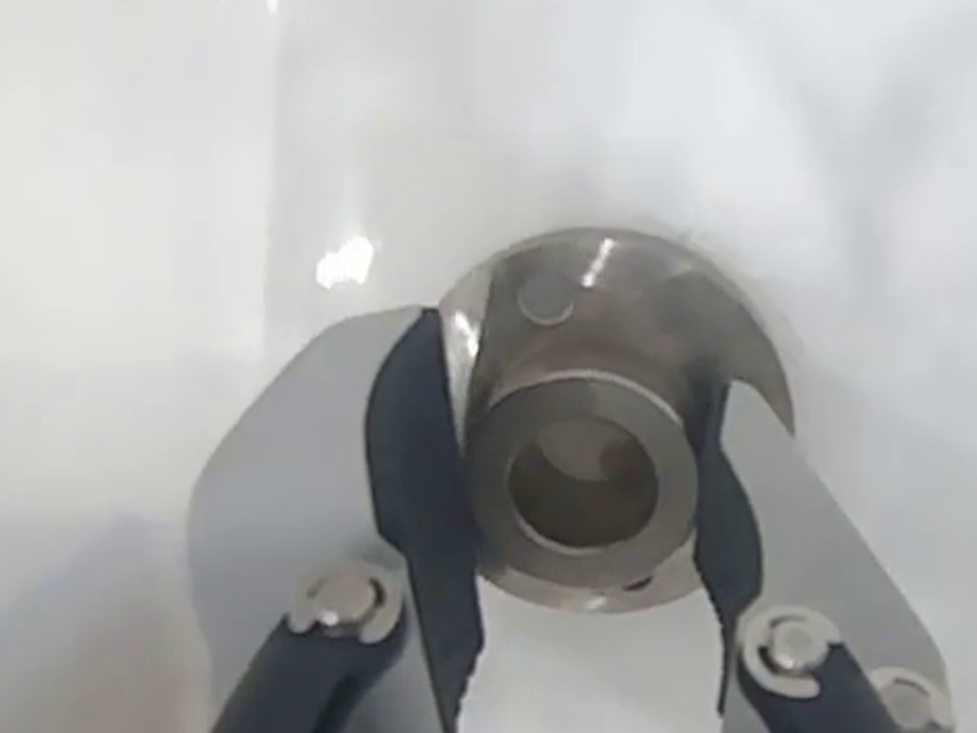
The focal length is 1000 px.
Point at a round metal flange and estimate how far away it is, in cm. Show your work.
Location: (588, 344)
Endpoints: (595, 228), (654, 602)
Apparent span = √((654 − 595)² + (602 − 228)²) = 379 px
True span ≈ 5.1 cm
Distance = focal length × true span ÷ apparent span = 1000 × 5.1 ÷ 379 = 13.5 cm
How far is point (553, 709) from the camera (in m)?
0.16
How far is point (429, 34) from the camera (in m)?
0.12
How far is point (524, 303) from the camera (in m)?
0.13
